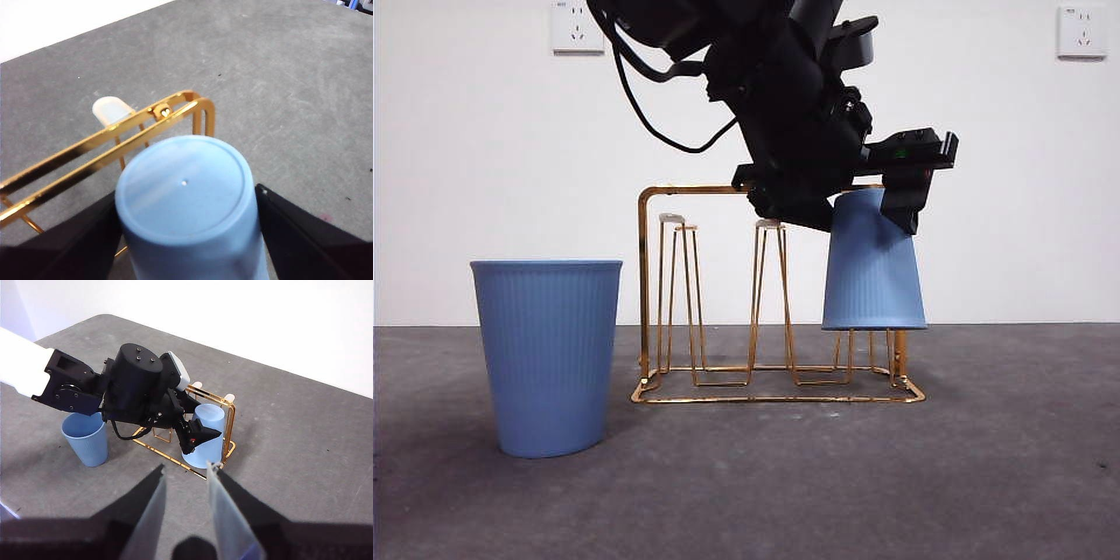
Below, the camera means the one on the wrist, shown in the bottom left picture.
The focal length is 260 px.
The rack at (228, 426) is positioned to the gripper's right.
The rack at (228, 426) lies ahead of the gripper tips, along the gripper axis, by 14.4 in.
